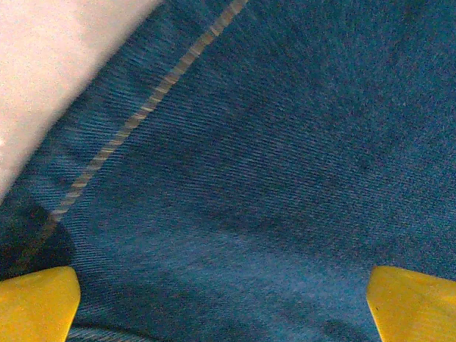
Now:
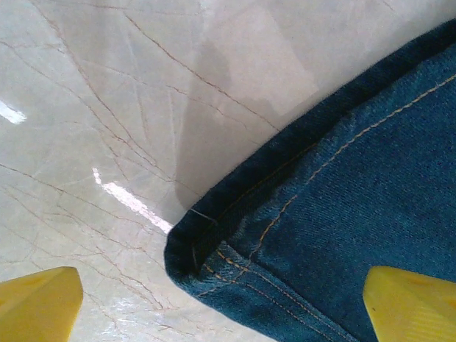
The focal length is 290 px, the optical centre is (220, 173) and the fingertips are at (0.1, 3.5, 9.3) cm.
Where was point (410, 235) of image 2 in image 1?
[252, 252]
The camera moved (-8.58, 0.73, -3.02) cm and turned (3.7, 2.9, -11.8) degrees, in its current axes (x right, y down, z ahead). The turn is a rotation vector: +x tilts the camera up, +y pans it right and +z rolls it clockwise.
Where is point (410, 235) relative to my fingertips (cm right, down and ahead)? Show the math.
Same point in image 1: (252, 252)
Lens distortion: small
Corrected for the turn = (252, 252) rotated by (-3.7, -2.9, 11.8) degrees = (219, 276)
Shift in x = 219 − 410 = -191 px
Pixels from centre = 219 − 220 = -1 px
Depth = (focal length × move right − pixels from centre × move ahead) / shift = (290 × (-8.58) − (-1) × (-3.02)) / (-191) = (-2488.2 − 3.02) / (-191) = -2491.22 / (-191) = 13.0 cm
Right of the camera = (x − centre x) × depth / focal length = (410 − 220) × 13.0 / 290 = 8.5 cm
Down from the camera = (y − centre y) × depth / focal length = (235 − 173) × 13.0 / 290 = 2.8 cm
Offset = (right, down, depth) − fingertips = (8.5, 2.8, 13.0) − (0.1, 3.5, 9.3) = (8.4, -0.7, 3.7) cm
Between the fingers? no
